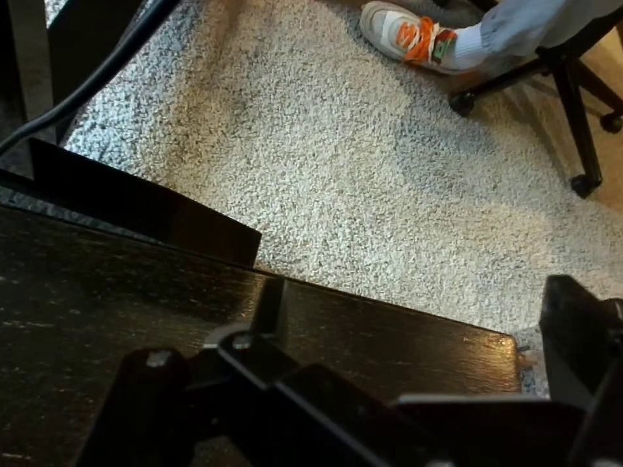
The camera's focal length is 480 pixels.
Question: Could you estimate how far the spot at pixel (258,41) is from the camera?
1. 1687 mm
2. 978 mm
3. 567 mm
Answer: 2

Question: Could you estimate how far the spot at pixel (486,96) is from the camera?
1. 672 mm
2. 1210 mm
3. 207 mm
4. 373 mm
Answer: 2

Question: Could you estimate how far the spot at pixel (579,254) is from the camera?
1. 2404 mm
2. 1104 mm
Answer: 2

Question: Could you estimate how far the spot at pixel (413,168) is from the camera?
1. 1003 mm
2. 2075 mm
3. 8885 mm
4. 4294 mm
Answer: 1

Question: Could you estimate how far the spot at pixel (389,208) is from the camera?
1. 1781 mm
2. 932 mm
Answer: 2

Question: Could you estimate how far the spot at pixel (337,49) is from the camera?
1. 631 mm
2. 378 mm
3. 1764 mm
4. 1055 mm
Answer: 4

